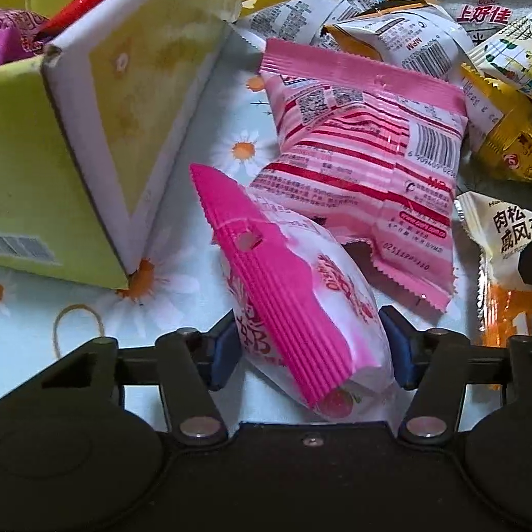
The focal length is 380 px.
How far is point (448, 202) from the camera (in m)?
0.154
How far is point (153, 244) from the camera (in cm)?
18.6
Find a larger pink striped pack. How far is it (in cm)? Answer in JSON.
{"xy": [366, 165], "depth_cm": 14.9}
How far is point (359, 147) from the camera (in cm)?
15.1
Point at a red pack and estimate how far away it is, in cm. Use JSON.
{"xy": [88, 0], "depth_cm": 19.1}
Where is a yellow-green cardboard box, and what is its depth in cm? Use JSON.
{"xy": [11, 139], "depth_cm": 8.4}
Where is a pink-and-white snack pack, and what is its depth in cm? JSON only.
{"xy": [299, 299], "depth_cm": 10.6}
